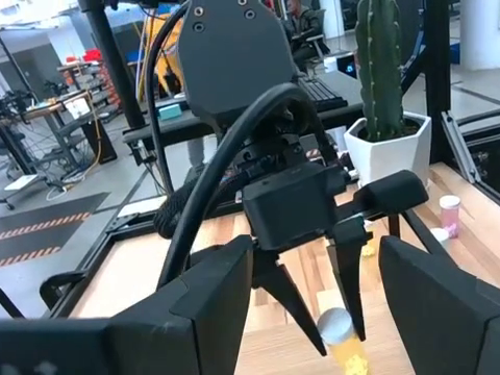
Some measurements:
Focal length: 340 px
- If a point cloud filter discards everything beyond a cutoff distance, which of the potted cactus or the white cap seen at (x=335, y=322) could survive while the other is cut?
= the white cap
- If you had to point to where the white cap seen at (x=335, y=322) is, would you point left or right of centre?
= right
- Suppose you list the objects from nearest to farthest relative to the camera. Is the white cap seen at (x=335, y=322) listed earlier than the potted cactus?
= yes
